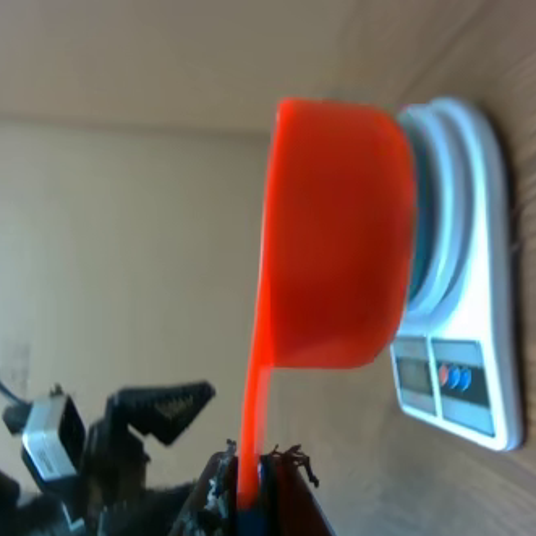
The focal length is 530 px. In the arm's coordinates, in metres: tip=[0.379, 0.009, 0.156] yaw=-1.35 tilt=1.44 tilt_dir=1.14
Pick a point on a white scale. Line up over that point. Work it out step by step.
White scale: at (452, 348)
Going straight down, the gripper lands: right of the image
Offset right in the image ≈ -0.209 m
Offset up in the image ≈ 0.049 m
Image right, in the arm's axes = (cos(yaw), sin(yaw)) = (cos(-1.35), sin(-1.35)) = (0.219, -0.976)
Image up, in the arm's axes = (-sin(yaw), cos(yaw)) = (0.976, 0.219)
Move = offset right · image right + offset up · image up = -0.209 · (0.219, -0.976) + 0.049 · (0.976, 0.219) = (0.002, 0.215) m
New position = tip + move = (0.379, 0.009) + (0.002, 0.215) = (0.381, 0.224) m
Length of the move = √(0.002² + 0.215²) = 0.215 m
Lined up to begin with (within 0.02 m)? 0.215 ≥ 0.02, so no
